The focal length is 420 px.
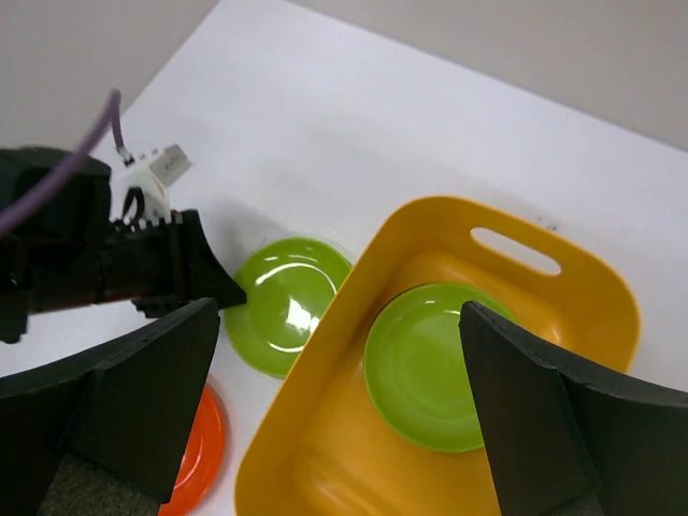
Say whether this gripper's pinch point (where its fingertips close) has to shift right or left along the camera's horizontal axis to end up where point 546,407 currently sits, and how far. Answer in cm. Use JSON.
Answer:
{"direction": "right", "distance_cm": 4.4}

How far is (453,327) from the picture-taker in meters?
0.40

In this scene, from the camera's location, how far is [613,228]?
43.2 cm

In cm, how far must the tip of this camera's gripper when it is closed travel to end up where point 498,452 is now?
6.7

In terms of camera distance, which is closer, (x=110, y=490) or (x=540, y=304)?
(x=110, y=490)

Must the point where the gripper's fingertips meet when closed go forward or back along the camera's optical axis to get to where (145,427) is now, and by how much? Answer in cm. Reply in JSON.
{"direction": "back", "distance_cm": 5.0}

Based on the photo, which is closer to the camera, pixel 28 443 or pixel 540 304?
pixel 28 443

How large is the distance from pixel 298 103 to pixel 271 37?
0.13 m

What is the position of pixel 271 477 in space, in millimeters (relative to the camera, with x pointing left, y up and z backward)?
(70, -189, -355)

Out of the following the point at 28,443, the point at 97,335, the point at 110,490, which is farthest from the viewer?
the point at 97,335

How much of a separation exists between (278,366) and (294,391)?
97mm

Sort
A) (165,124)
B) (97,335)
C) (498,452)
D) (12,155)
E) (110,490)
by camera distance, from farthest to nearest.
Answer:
(165,124), (97,335), (12,155), (498,452), (110,490)

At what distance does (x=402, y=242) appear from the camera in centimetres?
39.3

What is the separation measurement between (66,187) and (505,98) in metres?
0.46

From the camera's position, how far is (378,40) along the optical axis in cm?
55.9

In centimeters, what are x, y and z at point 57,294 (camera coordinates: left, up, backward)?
(20.3, -2.7, -28.6)

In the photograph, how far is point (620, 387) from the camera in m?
0.07

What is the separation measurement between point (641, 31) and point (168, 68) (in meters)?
0.58

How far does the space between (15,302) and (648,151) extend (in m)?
0.58

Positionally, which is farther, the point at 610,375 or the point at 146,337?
the point at 146,337

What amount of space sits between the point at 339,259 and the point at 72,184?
0.26 meters

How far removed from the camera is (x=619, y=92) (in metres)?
0.43

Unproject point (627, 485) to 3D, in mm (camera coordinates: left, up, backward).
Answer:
(-40, -34, -61)

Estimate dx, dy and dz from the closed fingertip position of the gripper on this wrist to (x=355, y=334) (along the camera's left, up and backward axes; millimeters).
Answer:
(-8, -59, -263)

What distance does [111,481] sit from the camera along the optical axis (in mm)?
85

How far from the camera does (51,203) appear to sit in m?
0.27

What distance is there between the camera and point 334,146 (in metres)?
0.52
